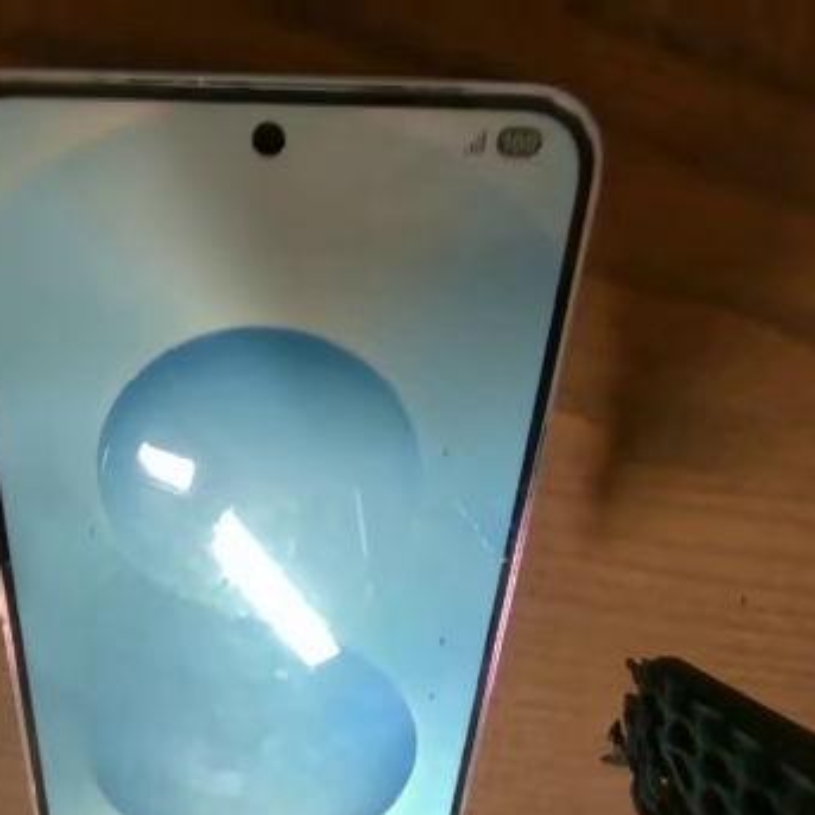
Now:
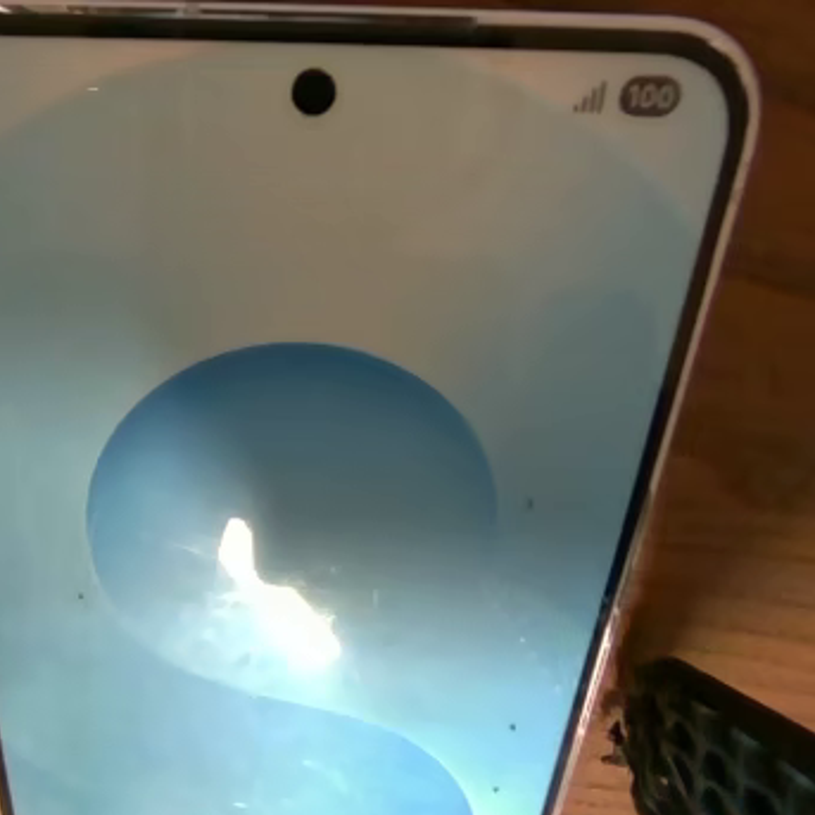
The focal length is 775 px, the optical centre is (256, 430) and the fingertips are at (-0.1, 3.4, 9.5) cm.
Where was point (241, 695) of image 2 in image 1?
[221, 615]
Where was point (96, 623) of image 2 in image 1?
[104, 554]
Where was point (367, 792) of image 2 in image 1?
[325, 701]
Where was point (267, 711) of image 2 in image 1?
[243, 629]
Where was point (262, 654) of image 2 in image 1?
[238, 579]
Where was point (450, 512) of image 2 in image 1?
[383, 464]
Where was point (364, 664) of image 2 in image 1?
[319, 588]
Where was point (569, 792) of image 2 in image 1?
[492, 705]
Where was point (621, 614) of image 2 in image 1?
[525, 554]
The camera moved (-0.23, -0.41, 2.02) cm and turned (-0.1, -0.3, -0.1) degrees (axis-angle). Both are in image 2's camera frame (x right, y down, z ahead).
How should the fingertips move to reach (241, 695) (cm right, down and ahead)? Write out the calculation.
Match in image 1: (221, 615)
Lens distortion: small
Corrected for the turn = (221, 615) rotated by (0.1, 0.3, 0.1) degrees = (225, 613)
Shift in y = 613 − 695 = -82 px
Pixels from centre = 613 − 430 = 183 px
Depth = (focal length × move down − pixels from centre × move ahead) ÷ shift = (775 × (-0.41) − 183 × 2.02) ÷ (-82) = (-317.75 − 369.66) ÷ (-82) = -687.41 ÷ (-82) = 8.4 cm
Right of the camera = (x − centre x) × depth ÷ focal length = (241 − 256) × 8.4 ÷ 775 = -0.2 cm
Down from the camera = (y − centre y) × depth ÷ focal length = (695 − 430) × 8.4 ÷ 775 = 2.9 cm
From the fingertips = (right, down, depth) − fingertips = (-0.2, 2.9, 8.4) − (-0.1, 3.4, 9.5) = (-0.1, -0.5, -1.1) cm
Between the fingers? yes
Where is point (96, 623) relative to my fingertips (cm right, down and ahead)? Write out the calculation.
Match in image 1: (104, 554)
Lens distortion: small
Corrected for the turn = (104, 554) rotated by (0.1, 0.3, 0.1) degrees = (108, 552)
Shift in y = 552 − 623 = -71 px
Pixels from centre = 552 − 430 = 122 px
Depth = (focal length × move down − pixels from centre × move ahead) ÷ shift = (775 × (-0.41) − 122 × 2.02) ÷ (-71) = (-317.75 − 246.44) ÷ (-71) = -564.19 ÷ (-71) = 7.9 cm
Right of the camera = (x − centre x) × depth ÷ focal length = (96 − 256) × 7.9 ÷ 775 = -1.6 cm
Down from the camera = (y − centre y) × depth ÷ focal length = (623 − 430) × 7.9 ÷ 775 = 2.0 cm
From the fingertips = (right, down, depth) − fingertips = (-1.6, 2.0, 7.9) − (-0.1, 3.4, 9.5) = (-1.5, -1.4, -1.6) cm
Between the fingers? no
